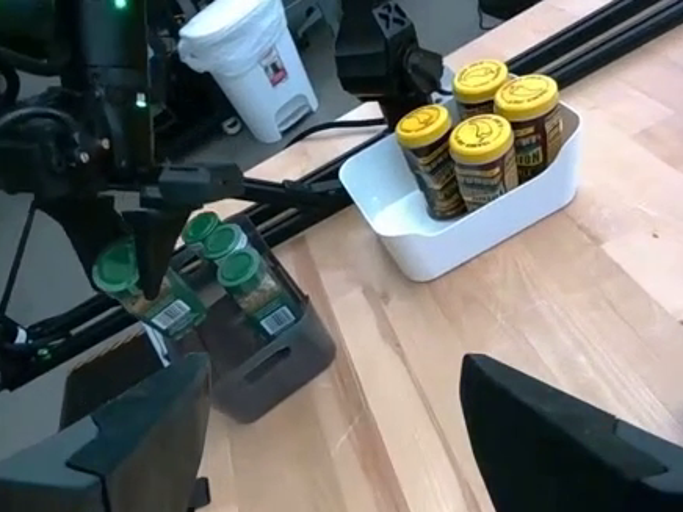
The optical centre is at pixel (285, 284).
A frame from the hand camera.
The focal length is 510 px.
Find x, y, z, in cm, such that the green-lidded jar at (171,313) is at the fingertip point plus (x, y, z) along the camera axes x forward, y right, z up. (30.7, -10.5, -0.6)
